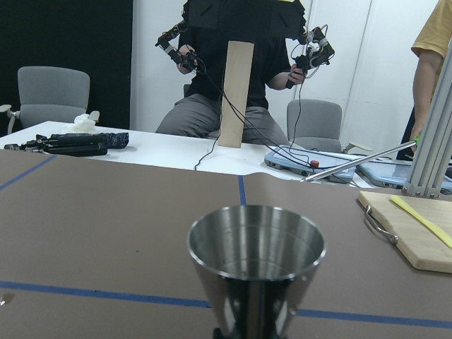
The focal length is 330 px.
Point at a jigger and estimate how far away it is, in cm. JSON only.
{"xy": [256, 257], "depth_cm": 22.0}
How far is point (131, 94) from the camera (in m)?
2.458
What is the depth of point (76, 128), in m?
1.187
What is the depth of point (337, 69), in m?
2.490
